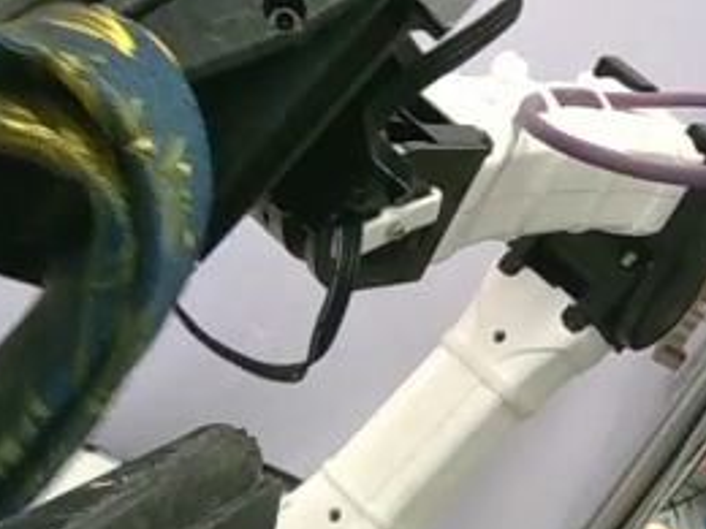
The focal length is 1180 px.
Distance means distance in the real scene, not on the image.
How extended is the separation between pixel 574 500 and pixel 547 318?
1.278 ft

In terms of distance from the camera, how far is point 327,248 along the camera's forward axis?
1.187ft

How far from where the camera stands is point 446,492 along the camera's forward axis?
0.60 meters

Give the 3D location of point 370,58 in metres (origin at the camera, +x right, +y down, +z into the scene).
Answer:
(0.005, -0.042, 0.252)

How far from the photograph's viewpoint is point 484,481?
92.4 centimetres

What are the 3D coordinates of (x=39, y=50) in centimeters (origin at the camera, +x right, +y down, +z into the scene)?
(-3.6, -2.6, 15.6)

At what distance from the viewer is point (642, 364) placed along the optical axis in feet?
2.91

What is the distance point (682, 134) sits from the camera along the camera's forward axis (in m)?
0.53

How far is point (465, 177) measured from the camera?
394 millimetres

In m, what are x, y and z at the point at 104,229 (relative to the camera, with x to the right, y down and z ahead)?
(-0.030, -0.004, 0.162)

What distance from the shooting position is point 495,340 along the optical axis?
58.9cm

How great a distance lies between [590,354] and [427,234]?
0.22m

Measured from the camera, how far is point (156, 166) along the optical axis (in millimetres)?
165

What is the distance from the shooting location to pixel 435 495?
1.953 feet

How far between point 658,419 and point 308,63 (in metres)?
0.72
